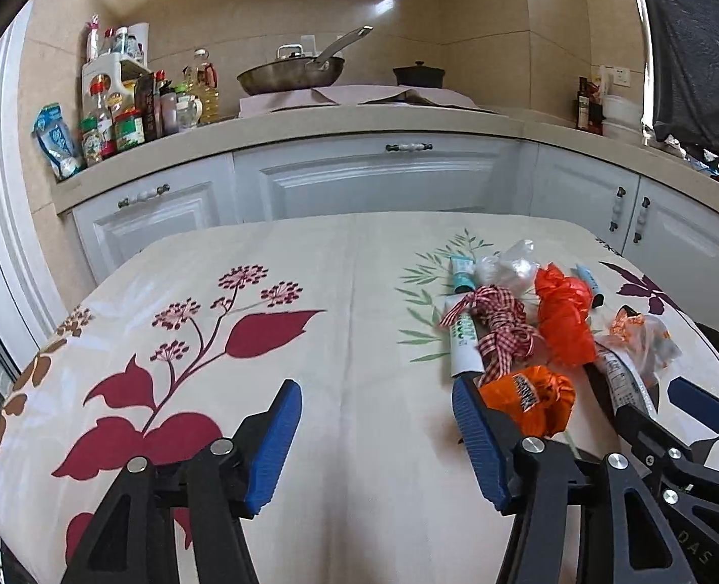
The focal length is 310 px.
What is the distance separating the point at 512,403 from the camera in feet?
0.423

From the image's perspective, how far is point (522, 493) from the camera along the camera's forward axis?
5.7 cm

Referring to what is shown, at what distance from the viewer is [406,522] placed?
11.2cm

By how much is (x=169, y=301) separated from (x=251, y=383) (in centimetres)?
17.4

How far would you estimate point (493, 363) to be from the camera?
0.179m

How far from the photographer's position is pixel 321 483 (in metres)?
0.132

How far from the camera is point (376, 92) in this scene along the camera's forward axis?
2.128 ft

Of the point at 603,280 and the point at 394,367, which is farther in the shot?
the point at 603,280

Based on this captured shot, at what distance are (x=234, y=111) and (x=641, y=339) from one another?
3.477ft

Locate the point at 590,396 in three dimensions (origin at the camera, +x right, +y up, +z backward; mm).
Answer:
(154, -69, -157)

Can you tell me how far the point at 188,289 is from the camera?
30.9 cm

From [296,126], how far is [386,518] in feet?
2.095

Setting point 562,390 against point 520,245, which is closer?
point 562,390

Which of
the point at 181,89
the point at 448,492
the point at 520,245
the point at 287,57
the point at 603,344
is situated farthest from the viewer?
the point at 287,57

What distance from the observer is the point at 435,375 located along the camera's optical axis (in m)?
0.190

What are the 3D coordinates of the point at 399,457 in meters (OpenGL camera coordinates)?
(0.020, -0.085, -0.143)

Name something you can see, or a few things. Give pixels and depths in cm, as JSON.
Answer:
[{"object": "frying pan", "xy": [291, 74], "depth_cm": 66.0}, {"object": "counter", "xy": [321, 125], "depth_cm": 57.3}]

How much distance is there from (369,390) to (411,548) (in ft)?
0.329
